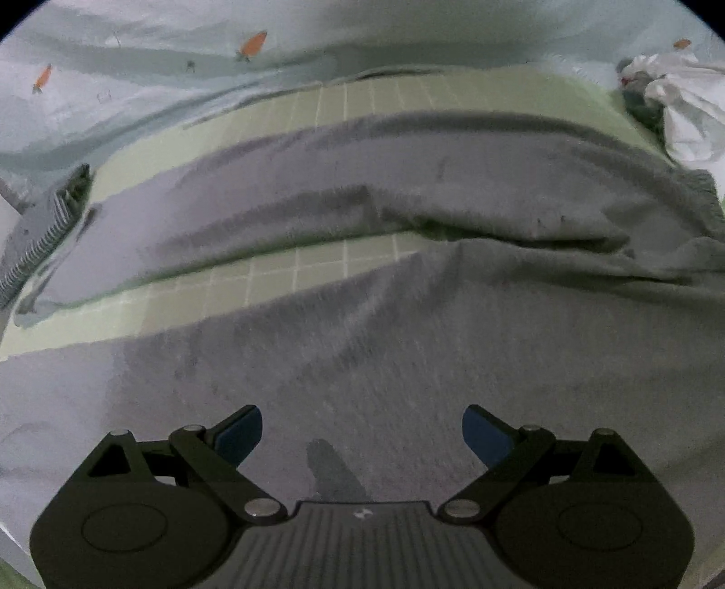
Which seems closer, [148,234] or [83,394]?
[83,394]

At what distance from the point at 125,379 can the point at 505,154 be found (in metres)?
0.396

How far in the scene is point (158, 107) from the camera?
1.462 feet

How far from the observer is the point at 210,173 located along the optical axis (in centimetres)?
34.3

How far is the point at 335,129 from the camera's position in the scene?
341 mm

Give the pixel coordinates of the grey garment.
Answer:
[408, 317]

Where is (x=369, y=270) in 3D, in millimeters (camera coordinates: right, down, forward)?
(1, -36, 222)

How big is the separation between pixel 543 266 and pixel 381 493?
17.4cm

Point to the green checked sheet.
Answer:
(317,109)

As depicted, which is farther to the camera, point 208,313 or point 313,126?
point 313,126

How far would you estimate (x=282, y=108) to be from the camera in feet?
1.339

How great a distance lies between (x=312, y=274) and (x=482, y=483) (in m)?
0.192

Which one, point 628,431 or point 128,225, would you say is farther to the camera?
point 128,225

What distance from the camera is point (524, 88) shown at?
35.2 centimetres

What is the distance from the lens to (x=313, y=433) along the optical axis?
17.5 cm

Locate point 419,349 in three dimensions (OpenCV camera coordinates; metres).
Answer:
(0.030, 0.015, 0.190)

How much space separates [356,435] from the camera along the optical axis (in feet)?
0.562

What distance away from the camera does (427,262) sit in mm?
215

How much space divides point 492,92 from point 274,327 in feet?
1.363
